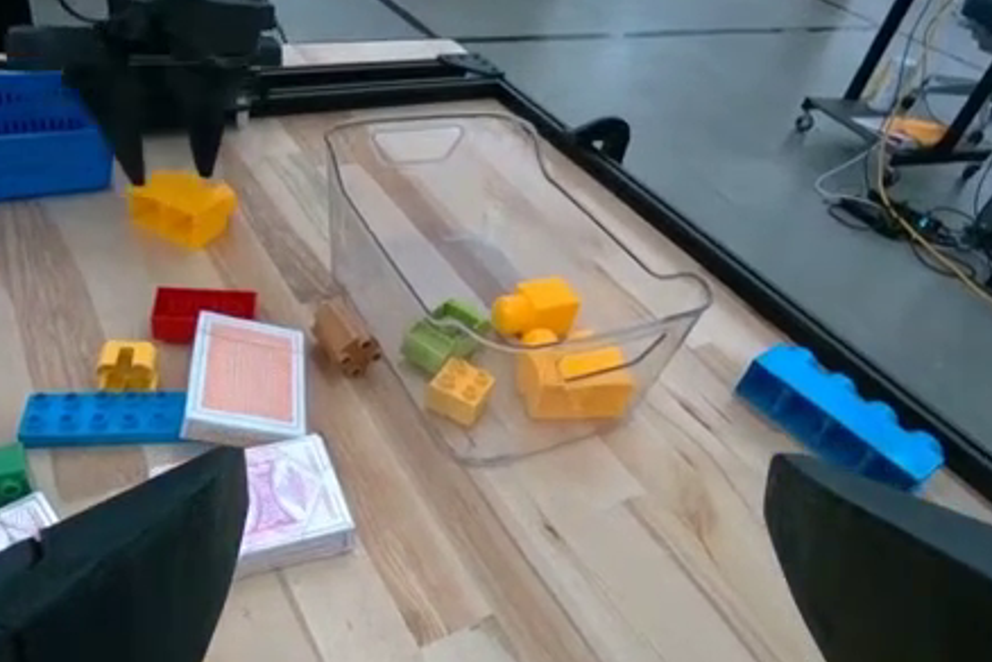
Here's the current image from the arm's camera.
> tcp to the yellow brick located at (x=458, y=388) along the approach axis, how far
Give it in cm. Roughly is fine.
29 cm in the pointing direction.
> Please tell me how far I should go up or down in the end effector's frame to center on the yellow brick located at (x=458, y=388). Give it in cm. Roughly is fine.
It's 11 cm down.
